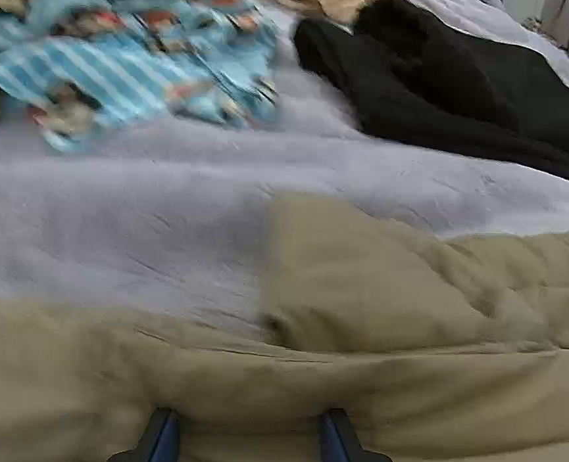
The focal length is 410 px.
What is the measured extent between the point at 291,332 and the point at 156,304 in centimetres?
6.5

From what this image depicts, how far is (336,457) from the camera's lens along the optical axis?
0.296 ft

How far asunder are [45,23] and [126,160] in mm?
199

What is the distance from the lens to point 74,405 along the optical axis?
10.9 cm

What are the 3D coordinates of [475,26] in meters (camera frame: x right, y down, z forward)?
(0.472, -0.528, 0.843)

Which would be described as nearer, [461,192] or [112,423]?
[112,423]

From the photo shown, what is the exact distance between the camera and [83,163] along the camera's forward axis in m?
0.210

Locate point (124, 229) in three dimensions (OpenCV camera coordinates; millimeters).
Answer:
(-75, -3, 183)

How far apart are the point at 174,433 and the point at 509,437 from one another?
11.3 cm

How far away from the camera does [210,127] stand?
0.258 meters

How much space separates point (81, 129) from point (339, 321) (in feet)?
0.670

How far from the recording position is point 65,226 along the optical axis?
0.583 ft

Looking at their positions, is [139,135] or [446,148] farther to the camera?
[446,148]

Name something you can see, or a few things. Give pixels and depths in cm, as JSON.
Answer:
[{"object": "lavender bedspread", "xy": [125, 194], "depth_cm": 19.5}]

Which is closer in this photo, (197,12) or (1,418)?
(1,418)

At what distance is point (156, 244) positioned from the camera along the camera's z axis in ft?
0.599

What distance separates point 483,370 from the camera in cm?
11.7

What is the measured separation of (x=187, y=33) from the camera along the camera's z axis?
1.109ft
